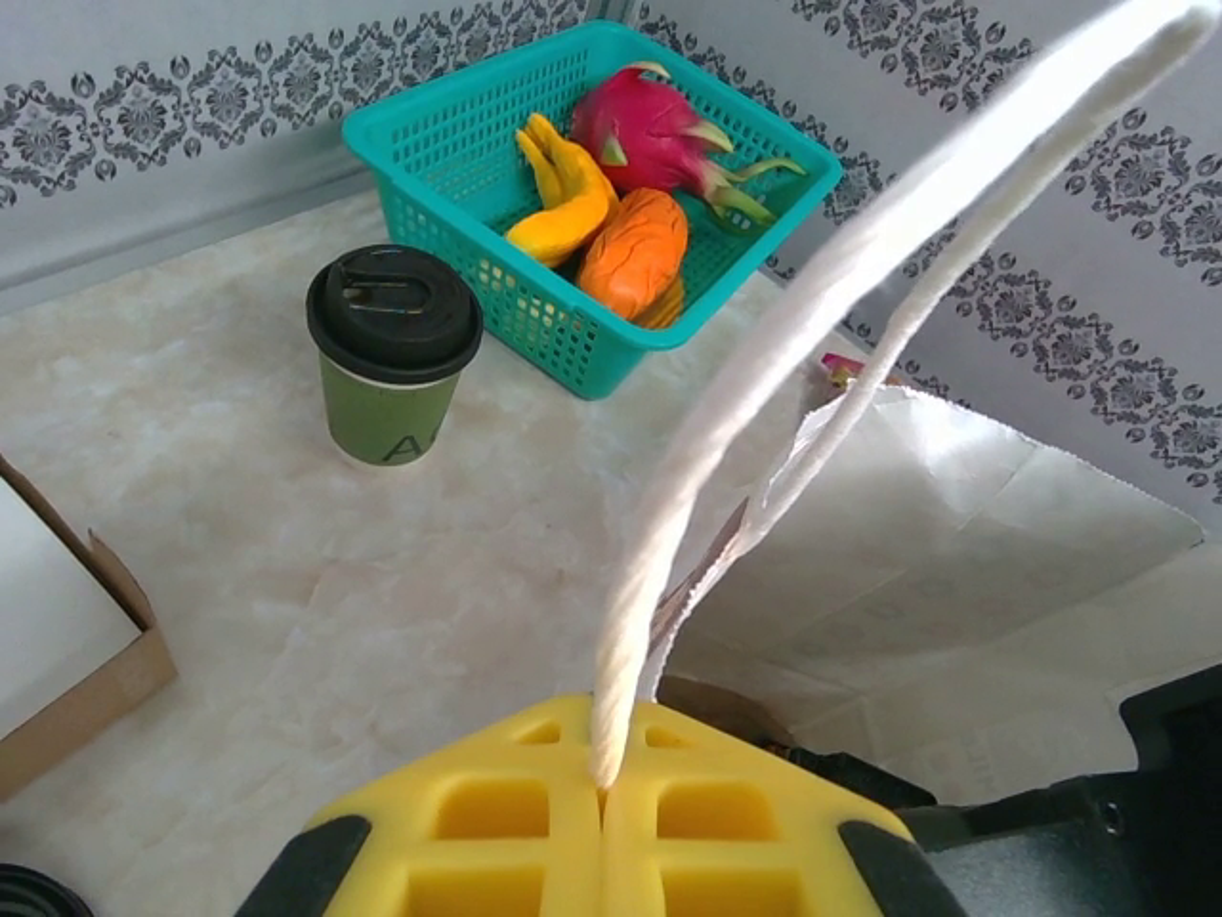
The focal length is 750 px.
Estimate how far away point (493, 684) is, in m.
0.400
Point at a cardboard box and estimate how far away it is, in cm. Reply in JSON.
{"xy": [142, 669], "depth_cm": 32.4}
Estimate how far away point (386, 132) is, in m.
0.499
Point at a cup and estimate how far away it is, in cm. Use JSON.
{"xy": [392, 316], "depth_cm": 36.8}
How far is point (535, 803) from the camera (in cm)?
7.2
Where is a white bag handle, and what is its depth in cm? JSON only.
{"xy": [1066, 96], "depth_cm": 5.0}
